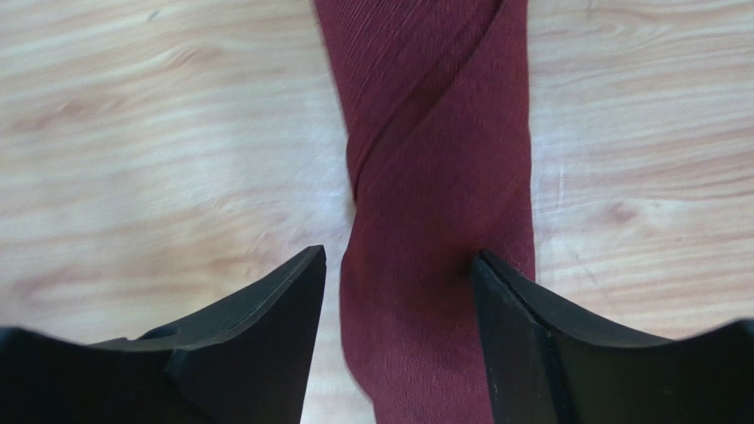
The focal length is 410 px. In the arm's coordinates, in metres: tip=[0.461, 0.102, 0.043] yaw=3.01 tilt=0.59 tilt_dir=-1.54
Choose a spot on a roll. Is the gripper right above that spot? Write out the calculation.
Roll: pixel (398, 256)
Going straight down, the gripper lands at: (397, 249)
Gap right in the picture ≈ 0.000 m
Gap up in the picture ≈ -0.003 m
Picture right, in the arm's axes = (cos(yaw), sin(yaw)) = (cos(3.01), sin(3.01)) = (-0.991, 0.131)
Picture up, in the arm's axes = (-sin(yaw), cos(yaw)) = (-0.131, -0.991)
Move = gap right × picture right + gap up × picture up = 0.000 × (-0.991, 0.131) + (-0.003) × (-0.131, -0.991) = (0.000, 0.003) m
Target = tip + move = (0.461, 0.102) + (0.000, 0.003) = (0.461, 0.105) m
Distance to move = √(0.000² + 0.003²) = 0.003 m
Lined up (within 0.02 m)? 0.003 < 0.02, so yes
